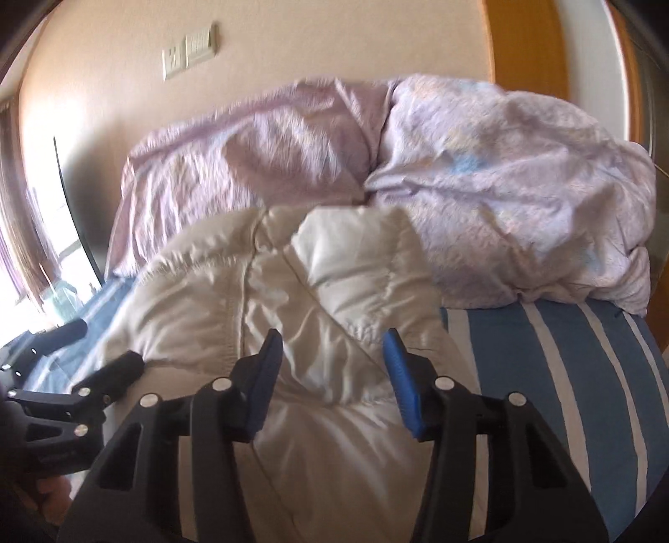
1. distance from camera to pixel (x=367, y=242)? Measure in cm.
Roughly 16.3 cm.
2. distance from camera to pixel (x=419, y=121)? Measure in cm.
Roughly 26.6 cm.
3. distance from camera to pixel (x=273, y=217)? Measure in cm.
Roughly 20.2 cm.
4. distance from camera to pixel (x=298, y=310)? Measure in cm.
Roughly 14.6 cm.
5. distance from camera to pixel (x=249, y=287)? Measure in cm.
Roughly 15.6 cm.
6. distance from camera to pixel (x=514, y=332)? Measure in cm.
Roughly 25.8 cm.
